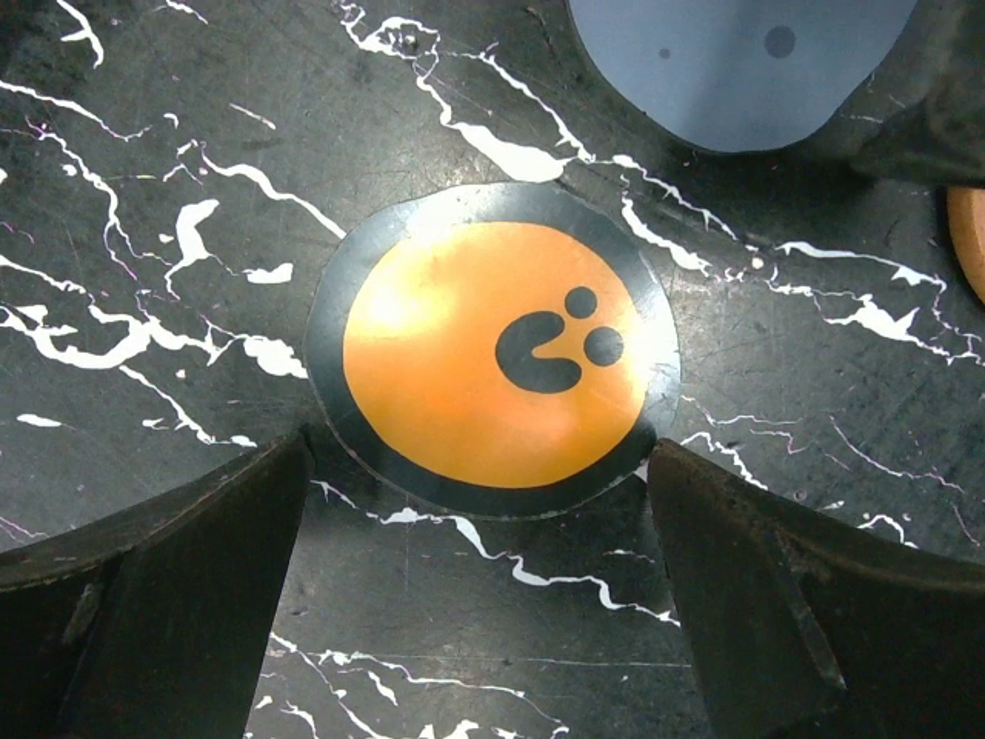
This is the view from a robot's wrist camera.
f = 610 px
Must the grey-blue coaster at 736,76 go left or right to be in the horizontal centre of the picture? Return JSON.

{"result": "left"}

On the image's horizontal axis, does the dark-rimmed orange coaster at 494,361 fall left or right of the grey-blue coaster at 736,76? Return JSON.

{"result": "left"}

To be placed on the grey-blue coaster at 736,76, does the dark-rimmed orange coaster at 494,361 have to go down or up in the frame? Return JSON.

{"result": "up"}

